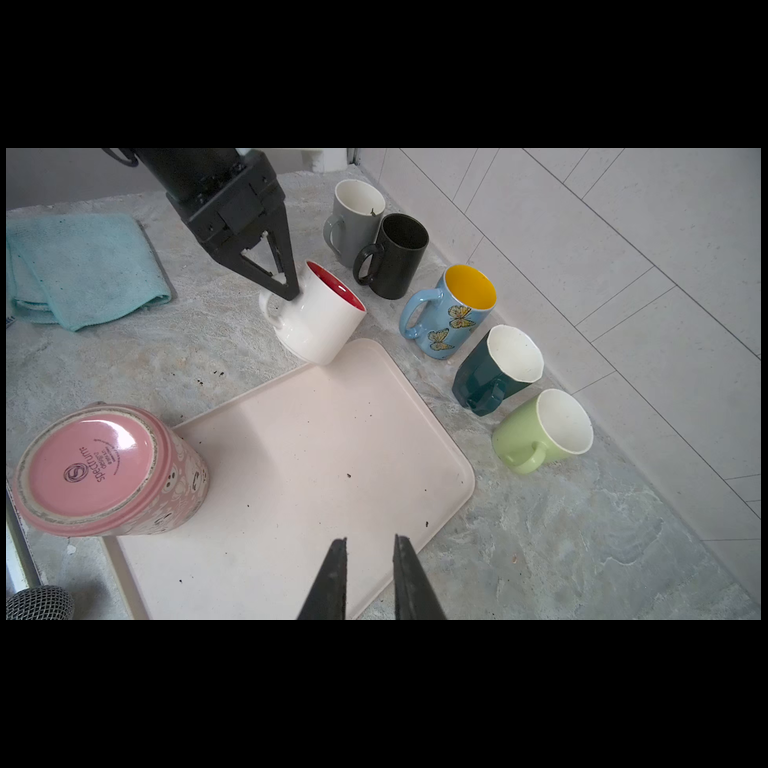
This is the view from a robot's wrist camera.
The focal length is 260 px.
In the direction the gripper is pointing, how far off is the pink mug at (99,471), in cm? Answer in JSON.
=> {"value_cm": 8.3}
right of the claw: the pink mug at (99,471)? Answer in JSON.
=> {"value": false}
